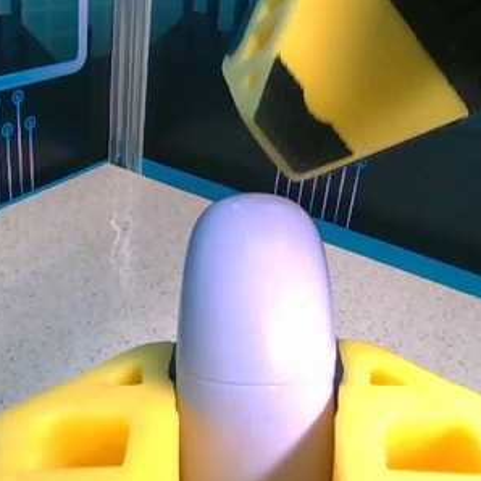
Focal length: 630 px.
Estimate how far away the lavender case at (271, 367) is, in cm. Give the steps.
Physical size ~ 1.9 cm
Edge pixels: (176, 367), (339, 367)
Size in the image = 339 - 176 = 163 px
Depth = focal length * physical size / size in the image = 630 * 1.9 / 163 = 7.3 cm
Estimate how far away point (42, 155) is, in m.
0.84
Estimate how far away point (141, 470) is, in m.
0.06
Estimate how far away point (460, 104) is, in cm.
14.4
